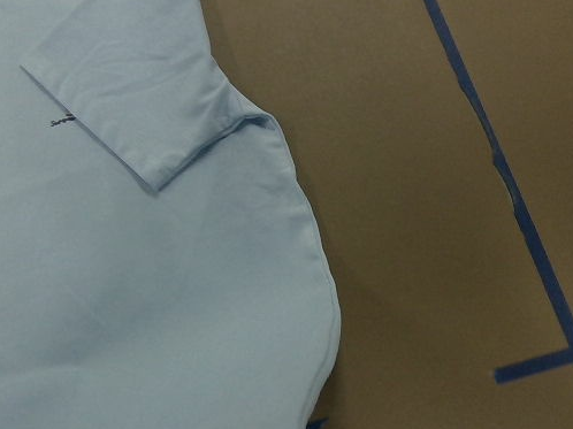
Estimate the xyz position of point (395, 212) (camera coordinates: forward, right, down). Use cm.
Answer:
(40.5, 8.1, -0.2)

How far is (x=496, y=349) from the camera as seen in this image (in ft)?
1.239

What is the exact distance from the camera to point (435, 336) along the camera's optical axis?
0.383 meters

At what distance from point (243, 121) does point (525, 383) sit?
280 mm

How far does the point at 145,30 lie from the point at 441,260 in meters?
0.311

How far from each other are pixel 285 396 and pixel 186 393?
0.240 feet

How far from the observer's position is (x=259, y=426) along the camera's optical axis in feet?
1.166

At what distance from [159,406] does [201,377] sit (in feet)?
0.121

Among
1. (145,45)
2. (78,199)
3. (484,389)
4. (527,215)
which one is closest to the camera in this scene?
(484,389)

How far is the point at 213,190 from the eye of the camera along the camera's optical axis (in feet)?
1.374

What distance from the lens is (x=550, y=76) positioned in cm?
41.9

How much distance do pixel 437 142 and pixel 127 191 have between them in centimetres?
24.7

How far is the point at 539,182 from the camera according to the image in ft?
1.317

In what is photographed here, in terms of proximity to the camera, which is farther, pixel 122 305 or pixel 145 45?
pixel 145 45

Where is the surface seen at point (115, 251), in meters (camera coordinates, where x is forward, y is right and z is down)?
(0.412, -0.134, 0.029)

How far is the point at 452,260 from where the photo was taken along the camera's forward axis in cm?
39.4

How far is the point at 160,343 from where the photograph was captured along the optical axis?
0.395 m

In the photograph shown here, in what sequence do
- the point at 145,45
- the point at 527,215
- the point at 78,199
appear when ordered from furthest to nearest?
1. the point at 145,45
2. the point at 78,199
3. the point at 527,215

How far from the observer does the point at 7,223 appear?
422 mm

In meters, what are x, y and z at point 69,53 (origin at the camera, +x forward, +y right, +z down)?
(0.455, -0.190, -0.141)

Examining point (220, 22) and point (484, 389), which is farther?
point (220, 22)

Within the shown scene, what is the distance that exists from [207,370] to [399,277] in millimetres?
155

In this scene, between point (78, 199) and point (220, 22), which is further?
point (220, 22)
